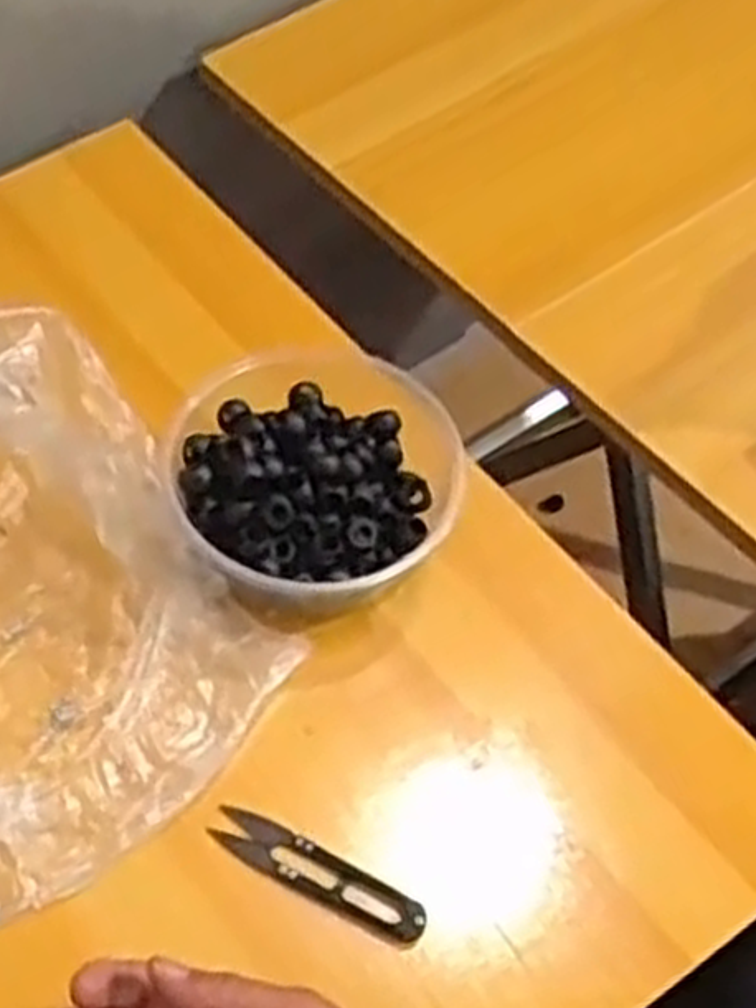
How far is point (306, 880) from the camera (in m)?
0.57
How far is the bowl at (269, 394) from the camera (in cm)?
64.8
